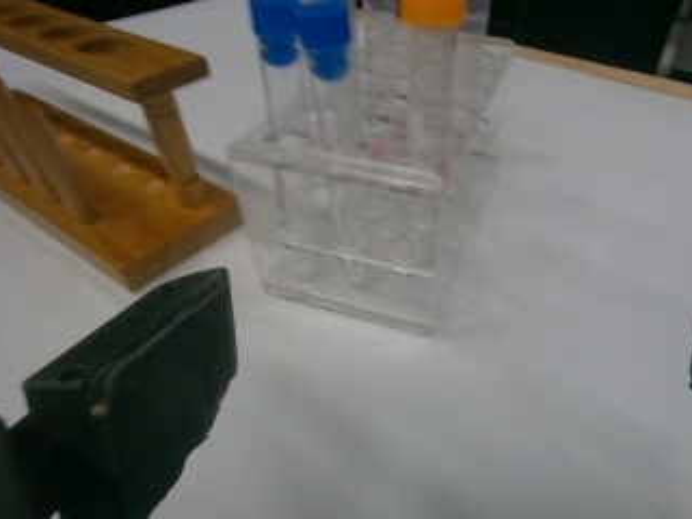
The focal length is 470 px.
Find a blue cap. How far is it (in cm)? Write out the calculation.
Position in the image: (314, 27)
Endpoints: (303, 43), (350, 37)
Size in pixels = sqrt((350 - 303)^2 + (43 - 37)^2) = 47 px
Actual size ≈ 1.4 cm
Depth = focal length * actual size / size in pixels = 470 * 1.4 / 47 = 14.0 cm
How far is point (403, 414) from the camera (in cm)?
16.7
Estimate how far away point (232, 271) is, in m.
0.221
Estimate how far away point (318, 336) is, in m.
0.193
